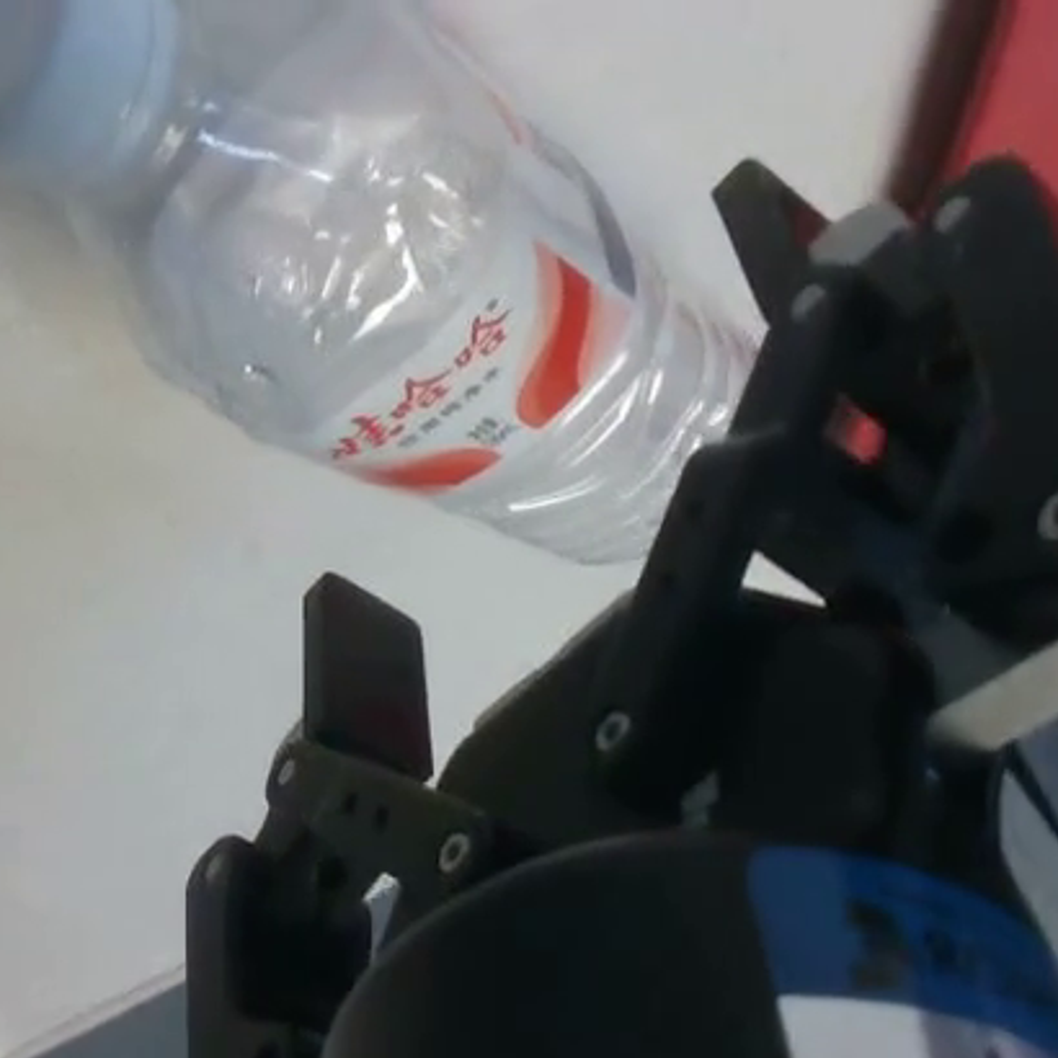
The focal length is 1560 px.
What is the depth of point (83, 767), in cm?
45.9
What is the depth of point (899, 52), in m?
0.345
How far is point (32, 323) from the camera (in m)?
0.282
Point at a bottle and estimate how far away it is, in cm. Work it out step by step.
Position in the image: (375, 310)
Edge pixels: (170, 378), (483, 71)
Apparent span = sqrt((483 - 170)^2 + (378 - 71)^2) = 438 px
Actual span ≈ 6.5 cm
Depth = focal length * actual span / apparent span = 1560 * 6.5 / 438 = 23.2 cm
